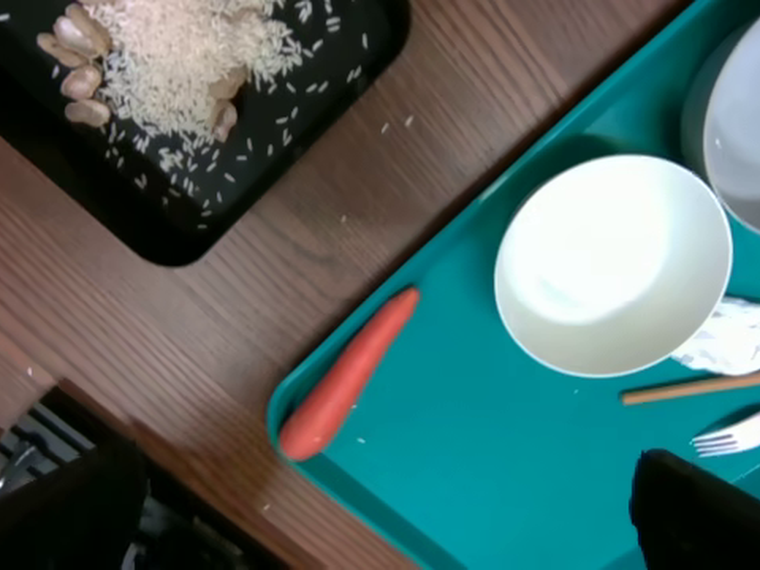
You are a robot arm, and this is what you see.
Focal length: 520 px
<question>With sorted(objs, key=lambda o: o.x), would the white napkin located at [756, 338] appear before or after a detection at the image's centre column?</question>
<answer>after</answer>
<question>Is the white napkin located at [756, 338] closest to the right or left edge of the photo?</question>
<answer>right</answer>
